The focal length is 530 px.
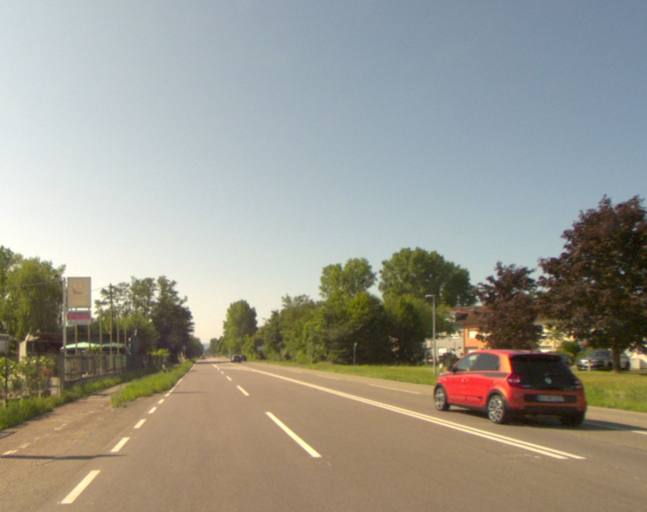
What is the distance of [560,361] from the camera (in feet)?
33.2

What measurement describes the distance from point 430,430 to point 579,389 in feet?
8.90

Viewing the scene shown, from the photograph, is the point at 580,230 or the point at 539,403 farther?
the point at 580,230

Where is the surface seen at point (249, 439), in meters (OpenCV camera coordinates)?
(-1.44, 3.48, 9.62)

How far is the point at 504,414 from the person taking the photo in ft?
36.3

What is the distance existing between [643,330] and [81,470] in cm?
3360

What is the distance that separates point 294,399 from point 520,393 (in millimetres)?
8717

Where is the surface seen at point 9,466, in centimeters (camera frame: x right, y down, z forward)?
(-506, 331, 718)

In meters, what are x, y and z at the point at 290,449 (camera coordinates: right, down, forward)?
(-0.58, 3.26, 8.61)

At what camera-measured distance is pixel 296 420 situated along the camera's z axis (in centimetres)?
1242

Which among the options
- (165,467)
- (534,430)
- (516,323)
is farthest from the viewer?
(516,323)

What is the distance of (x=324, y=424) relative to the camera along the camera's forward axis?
11.7m

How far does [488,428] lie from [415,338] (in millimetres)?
60133

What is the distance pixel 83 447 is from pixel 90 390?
14.2 meters

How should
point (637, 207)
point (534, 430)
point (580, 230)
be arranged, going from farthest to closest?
point (580, 230), point (637, 207), point (534, 430)

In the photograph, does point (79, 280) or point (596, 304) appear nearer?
point (79, 280)

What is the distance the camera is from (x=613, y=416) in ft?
30.4

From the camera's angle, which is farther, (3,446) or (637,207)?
(637,207)

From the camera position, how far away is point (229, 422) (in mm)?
12097

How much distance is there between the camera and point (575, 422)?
9.18 m

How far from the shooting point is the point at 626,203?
3667cm

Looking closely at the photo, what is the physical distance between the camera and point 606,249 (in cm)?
3583

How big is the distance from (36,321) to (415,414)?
1731 inches
